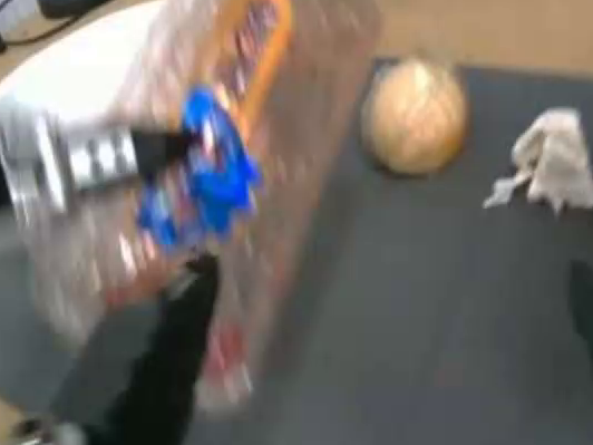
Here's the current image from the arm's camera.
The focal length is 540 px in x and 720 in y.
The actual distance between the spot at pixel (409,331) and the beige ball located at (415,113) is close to 13.8 cm.
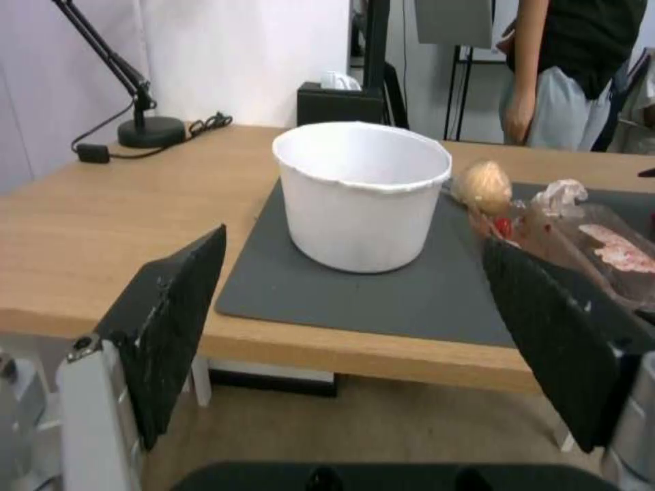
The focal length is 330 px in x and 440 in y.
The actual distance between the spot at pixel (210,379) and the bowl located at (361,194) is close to 114.8 cm.
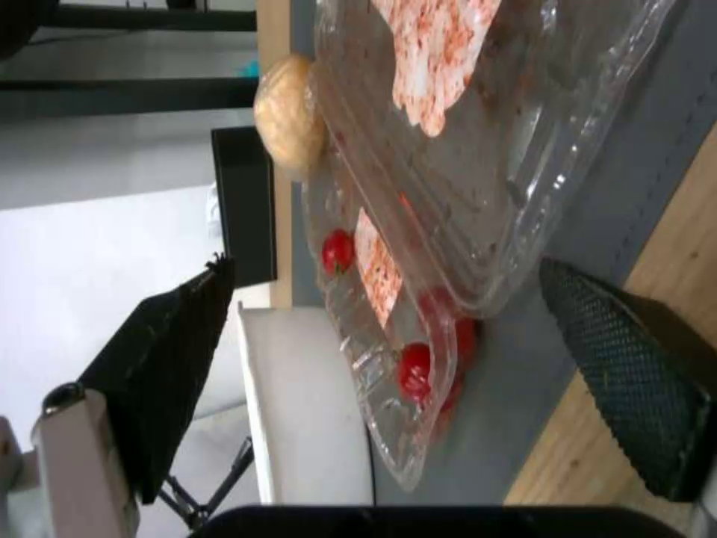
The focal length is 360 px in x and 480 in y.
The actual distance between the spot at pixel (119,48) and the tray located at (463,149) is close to 118.4 cm.
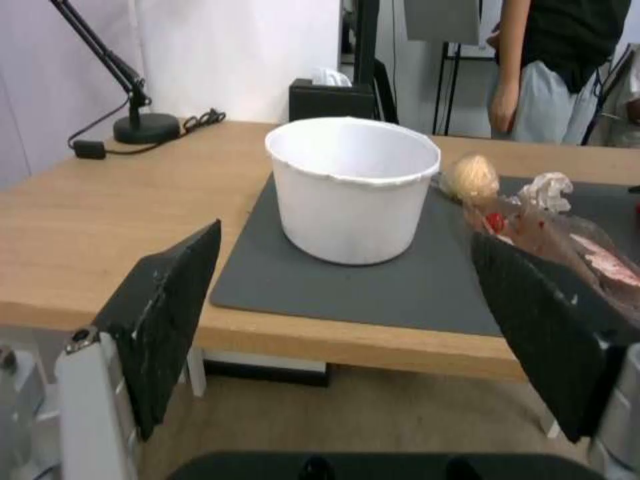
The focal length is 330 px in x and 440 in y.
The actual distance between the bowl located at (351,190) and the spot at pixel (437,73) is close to 311.8 cm.
